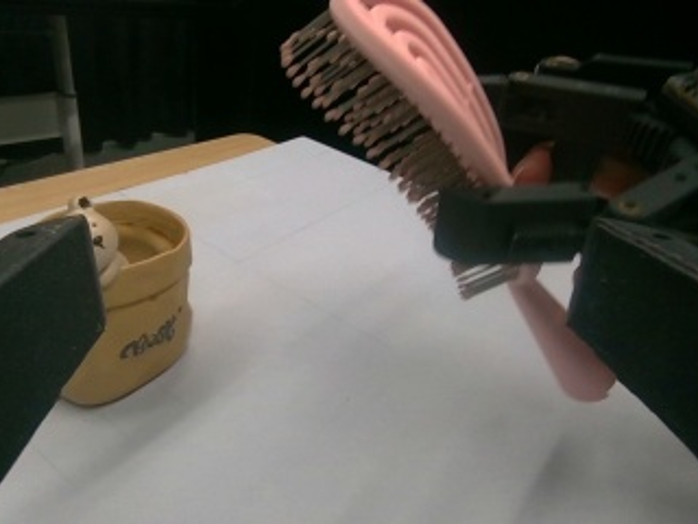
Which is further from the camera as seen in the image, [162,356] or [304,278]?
[304,278]

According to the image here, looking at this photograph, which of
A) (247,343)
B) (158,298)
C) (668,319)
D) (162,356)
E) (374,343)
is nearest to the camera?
(668,319)

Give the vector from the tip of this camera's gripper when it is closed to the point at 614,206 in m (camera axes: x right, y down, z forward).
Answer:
(0.077, -0.011, 0.029)

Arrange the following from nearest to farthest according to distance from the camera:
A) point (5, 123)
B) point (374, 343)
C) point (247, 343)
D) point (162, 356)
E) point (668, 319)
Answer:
point (668, 319), point (162, 356), point (247, 343), point (374, 343), point (5, 123)

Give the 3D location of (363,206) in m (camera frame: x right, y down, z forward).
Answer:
(0.013, -0.057, 0.489)

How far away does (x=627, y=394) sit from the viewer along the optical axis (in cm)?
32.4

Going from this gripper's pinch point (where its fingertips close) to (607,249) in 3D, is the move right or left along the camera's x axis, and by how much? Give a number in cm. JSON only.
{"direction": "right", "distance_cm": 4.7}

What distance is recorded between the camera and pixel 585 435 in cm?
28.4

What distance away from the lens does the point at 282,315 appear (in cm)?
31.7

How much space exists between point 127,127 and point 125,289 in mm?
2268

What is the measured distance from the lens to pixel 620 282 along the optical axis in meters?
0.08

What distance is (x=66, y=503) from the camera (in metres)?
0.18

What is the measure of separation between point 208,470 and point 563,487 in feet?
0.59

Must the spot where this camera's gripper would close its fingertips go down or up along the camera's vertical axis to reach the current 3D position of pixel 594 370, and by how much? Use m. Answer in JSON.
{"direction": "down", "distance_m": 0.046}

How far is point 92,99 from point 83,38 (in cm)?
25.6

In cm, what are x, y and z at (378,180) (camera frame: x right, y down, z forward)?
(3.3, -9.6, 55.9)

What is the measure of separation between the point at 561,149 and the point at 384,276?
204 mm

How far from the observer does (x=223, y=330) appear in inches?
11.48

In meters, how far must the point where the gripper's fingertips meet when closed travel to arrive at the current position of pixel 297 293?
0.24

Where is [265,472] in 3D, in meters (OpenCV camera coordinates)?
(-0.040, 0.098, 0.218)

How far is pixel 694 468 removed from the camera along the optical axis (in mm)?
281

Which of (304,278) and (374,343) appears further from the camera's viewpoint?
(304,278)

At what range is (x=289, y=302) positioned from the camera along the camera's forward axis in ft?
1.08

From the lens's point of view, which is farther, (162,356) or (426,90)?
(162,356)

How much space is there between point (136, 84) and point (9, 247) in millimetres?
2350

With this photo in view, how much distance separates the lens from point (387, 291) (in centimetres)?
36.7
